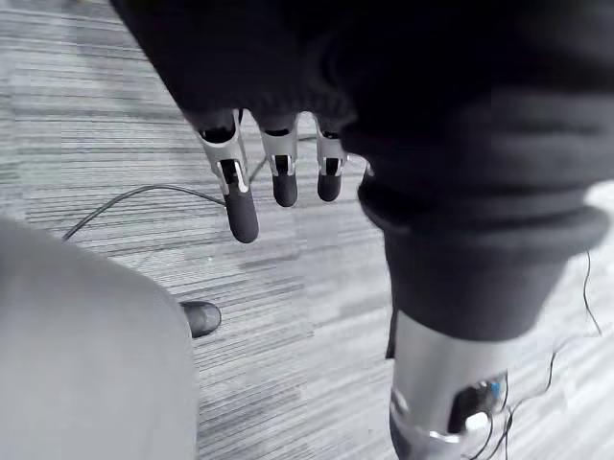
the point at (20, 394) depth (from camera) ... 10.3 cm
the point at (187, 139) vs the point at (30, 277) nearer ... the point at (30, 277)
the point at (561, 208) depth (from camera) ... 6.0 cm
